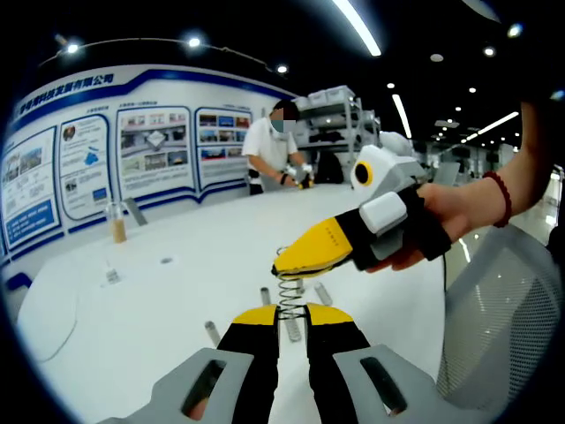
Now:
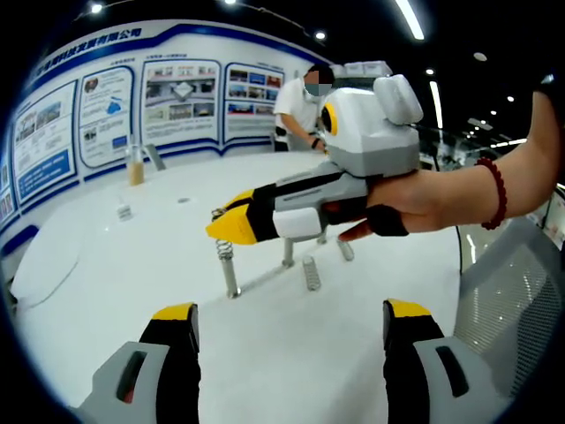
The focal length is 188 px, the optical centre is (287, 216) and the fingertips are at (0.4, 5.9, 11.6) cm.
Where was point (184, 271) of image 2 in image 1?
[178, 334]
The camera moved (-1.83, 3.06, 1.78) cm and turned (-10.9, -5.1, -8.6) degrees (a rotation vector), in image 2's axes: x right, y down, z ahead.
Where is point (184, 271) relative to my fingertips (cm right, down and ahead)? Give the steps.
In image 1: (178, 334)
Lens distortion: too large to triangulate
Estimated depth ~ 22.4 cm
Right of the camera ~ -14.2 cm
Down from the camera ~ 7.6 cm
Offset = (right, down, depth) - fingertips = (-14.2, 7.6, 22.4) - (0.4, 5.9, 11.6) = (-14.6, 1.7, 10.8) cm
Between the fingers? no
